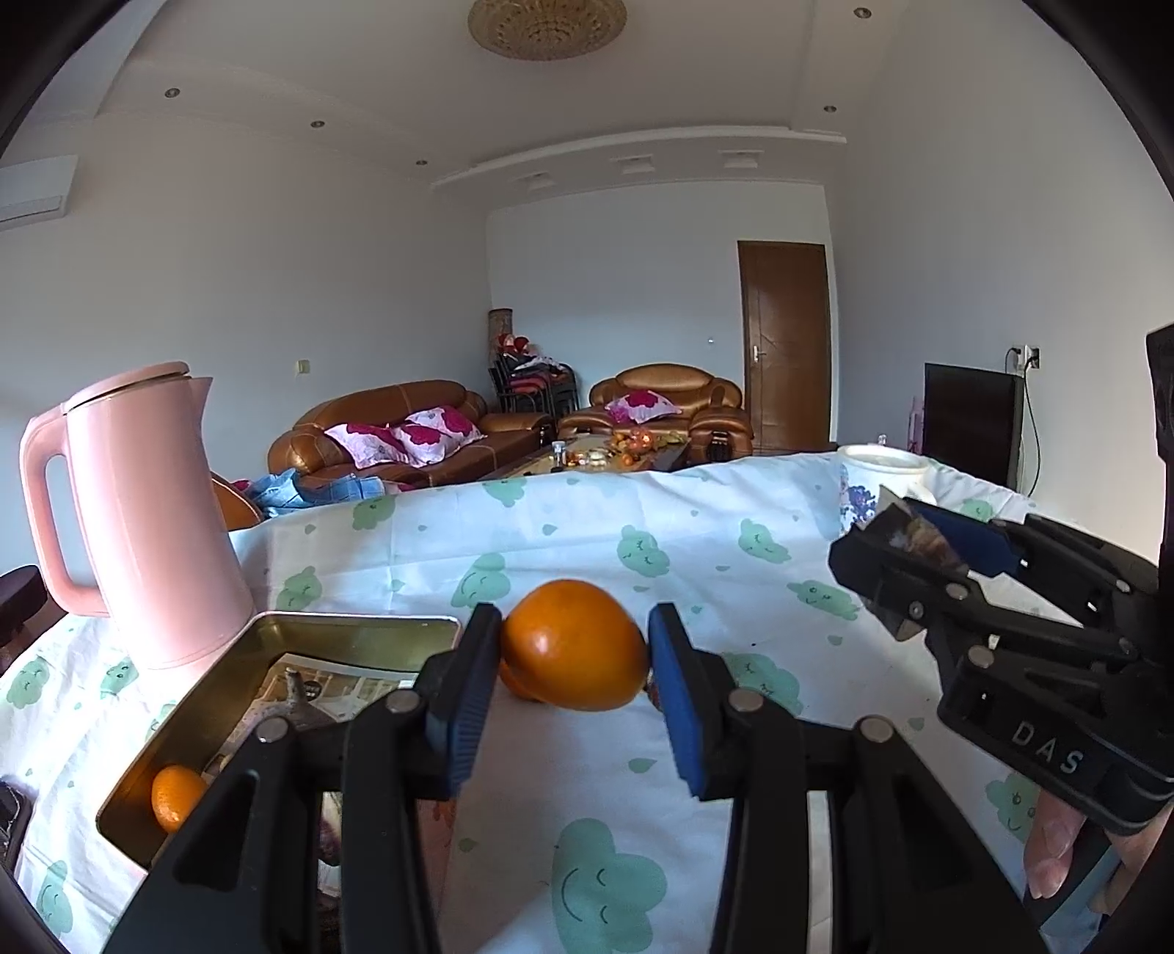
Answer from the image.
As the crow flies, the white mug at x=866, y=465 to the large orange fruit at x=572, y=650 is 14 inches.
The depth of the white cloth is 17 inches.
